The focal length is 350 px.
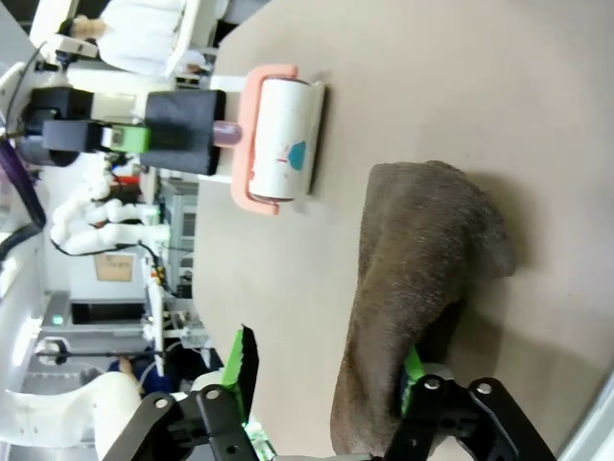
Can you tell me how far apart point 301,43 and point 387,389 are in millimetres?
359

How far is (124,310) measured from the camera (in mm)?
5119

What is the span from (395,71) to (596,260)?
18.3 centimetres

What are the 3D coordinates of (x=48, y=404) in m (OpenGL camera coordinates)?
(-0.518, -0.335, -0.505)

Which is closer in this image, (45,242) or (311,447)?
(311,447)

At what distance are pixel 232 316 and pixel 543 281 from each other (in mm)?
458

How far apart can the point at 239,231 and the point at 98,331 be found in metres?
5.183

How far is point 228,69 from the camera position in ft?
1.933

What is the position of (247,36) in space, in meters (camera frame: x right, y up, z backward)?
(-0.099, 0.329, -0.508)

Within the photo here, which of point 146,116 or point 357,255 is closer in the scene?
point 357,255

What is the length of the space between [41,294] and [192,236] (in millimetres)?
4404

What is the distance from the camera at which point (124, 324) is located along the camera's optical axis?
16.096ft

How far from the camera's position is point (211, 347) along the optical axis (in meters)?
2.203

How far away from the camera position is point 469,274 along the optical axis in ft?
0.509

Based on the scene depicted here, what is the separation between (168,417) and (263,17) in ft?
1.738

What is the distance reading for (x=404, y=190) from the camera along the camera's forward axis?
0.150 meters

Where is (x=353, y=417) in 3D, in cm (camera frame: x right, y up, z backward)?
(2.0, -7.8, -13.8)

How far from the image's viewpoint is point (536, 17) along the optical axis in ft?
0.427

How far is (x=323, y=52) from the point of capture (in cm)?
31.1

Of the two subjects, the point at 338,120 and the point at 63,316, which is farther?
the point at 63,316

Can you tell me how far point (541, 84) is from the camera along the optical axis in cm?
13.6

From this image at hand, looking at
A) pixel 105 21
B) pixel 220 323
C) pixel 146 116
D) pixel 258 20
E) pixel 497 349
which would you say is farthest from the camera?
pixel 105 21

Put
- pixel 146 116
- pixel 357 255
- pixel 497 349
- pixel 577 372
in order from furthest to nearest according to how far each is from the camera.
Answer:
pixel 146 116
pixel 357 255
pixel 497 349
pixel 577 372
